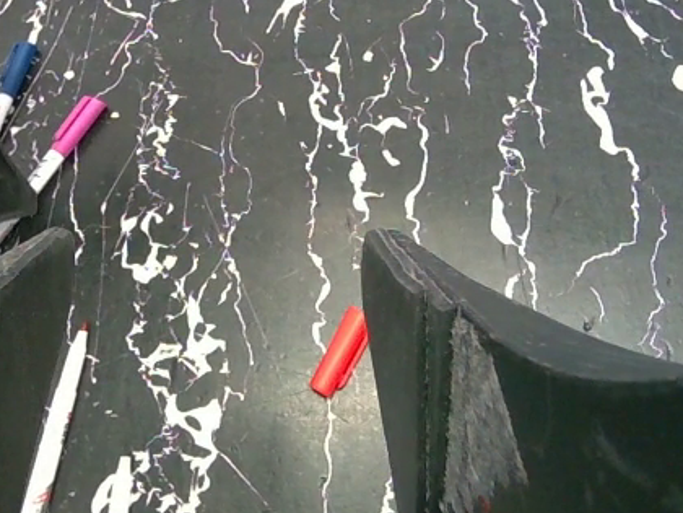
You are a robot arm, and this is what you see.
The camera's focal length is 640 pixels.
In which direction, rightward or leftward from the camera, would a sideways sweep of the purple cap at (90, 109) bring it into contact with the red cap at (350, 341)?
rightward
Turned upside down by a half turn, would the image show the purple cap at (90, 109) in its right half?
yes
